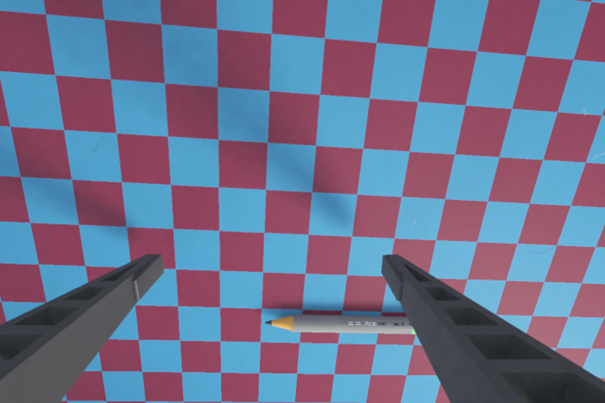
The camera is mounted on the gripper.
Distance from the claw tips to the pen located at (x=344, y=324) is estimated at 5.0 cm.
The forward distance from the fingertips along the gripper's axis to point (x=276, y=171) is 1.2 cm.
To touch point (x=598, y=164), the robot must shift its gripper 14.6 cm to the right, 3.9 cm up and 1.8 cm forward.
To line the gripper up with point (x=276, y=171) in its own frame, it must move 3.7 cm up.
